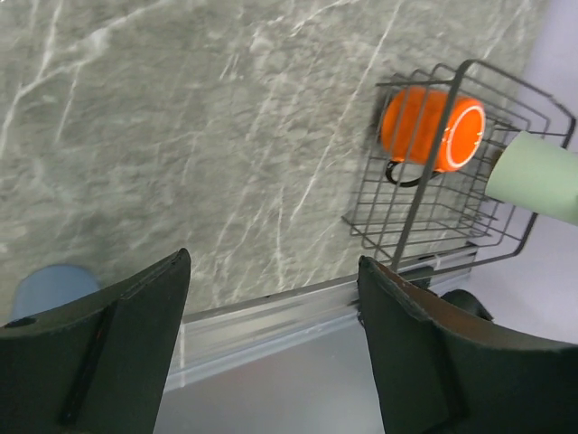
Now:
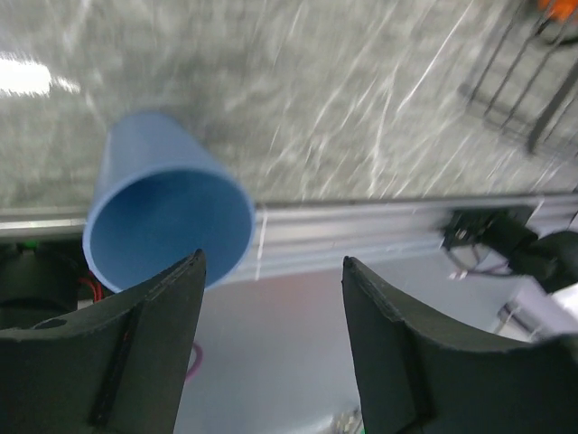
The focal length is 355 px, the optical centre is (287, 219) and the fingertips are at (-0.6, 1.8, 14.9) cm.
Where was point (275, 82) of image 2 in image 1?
[174, 219]
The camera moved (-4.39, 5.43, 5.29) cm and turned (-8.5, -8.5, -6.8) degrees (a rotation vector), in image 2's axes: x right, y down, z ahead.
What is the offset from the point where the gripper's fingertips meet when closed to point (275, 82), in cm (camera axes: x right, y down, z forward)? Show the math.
Same point in image 1: (174, 219)
Lens distortion: small
With the camera's turn undone = (174, 219) rotated by (8.5, 8.5, 6.8) degrees = (232, 157)
Disparity in y = 157 − 82 = 75 px
Pixels from centre = 157 − 219 = -62 px
Depth = (focal length × move down − pixels from centre × move ahead) / disparity = (355 × 5.43 − (-62) × 5.29) / 75 = (1927.65 − (-327.98)) / 75 = 2255.63 / 75 = 30.1 cm
Right of the camera = (x − centre x) × depth / focal length = (275 − 287) × 30.1 / 355 = -1.0 cm
Down from the camera = (y − centre y) × depth / focal length = (82 − 219) × 30.1 / 355 = -11.6 cm
Offset = (right, down, depth) − fingertips = (-1.0, -11.6, 30.1) − (-0.6, 1.8, 14.9) = (-0.4, -13.4, 15.2) cm
Between the fingers? no
